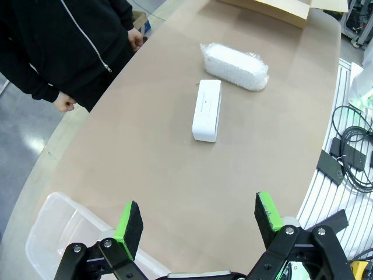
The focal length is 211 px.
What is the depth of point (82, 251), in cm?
8.4
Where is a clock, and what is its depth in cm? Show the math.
Pixel: (207, 110)
Endpoints: (203, 141), (209, 79)
Size in pixels = √((209 - 203)² + (141 - 79)²) = 62 px
Actual size ≈ 14.0 cm
Depth = focal length × actual size / size in pixels = 211 × 14.0 / 62 = 47.6 cm
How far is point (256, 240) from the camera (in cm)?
40.0
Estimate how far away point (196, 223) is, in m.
0.431
